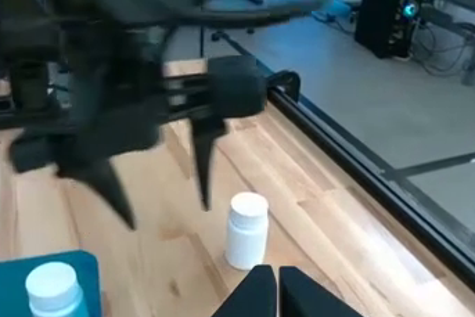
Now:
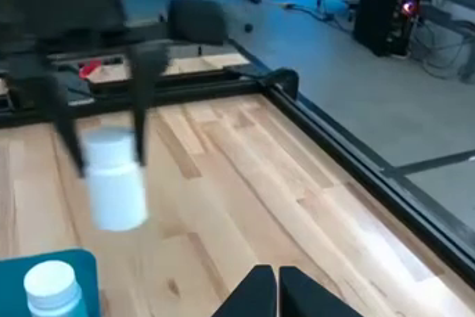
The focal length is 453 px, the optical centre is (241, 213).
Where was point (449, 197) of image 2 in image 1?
[450, 199]
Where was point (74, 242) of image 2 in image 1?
[75, 244]
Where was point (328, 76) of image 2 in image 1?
[330, 78]
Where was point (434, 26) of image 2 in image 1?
[435, 29]
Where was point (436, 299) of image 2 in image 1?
[437, 302]
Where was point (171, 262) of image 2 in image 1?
[172, 263]
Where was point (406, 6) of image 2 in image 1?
[408, 8]
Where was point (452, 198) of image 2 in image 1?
[453, 200]
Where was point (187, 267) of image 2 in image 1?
[188, 269]
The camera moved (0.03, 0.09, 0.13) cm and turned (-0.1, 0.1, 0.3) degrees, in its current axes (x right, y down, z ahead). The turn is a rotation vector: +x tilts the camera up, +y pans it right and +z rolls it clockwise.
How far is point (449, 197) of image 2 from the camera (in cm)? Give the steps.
Same point in image 1: (450, 199)
Lens distortion: small
Without the rotation = (450, 199) rotated by (0.1, -0.1, -0.3) degrees = (449, 197)
Shift in x = 449 - 449 = 0 px, too small to triangulate
Depth: about 207.7 cm
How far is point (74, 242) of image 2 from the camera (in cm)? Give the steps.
Same point in image 1: (75, 244)
Lens distortion: small
Without the rotation = (75, 244) rotated by (0.1, -0.1, -0.3) degrees = (74, 244)
Shift in y = 244 - 242 = 2 px, too small to triangulate
Depth: about 46.6 cm
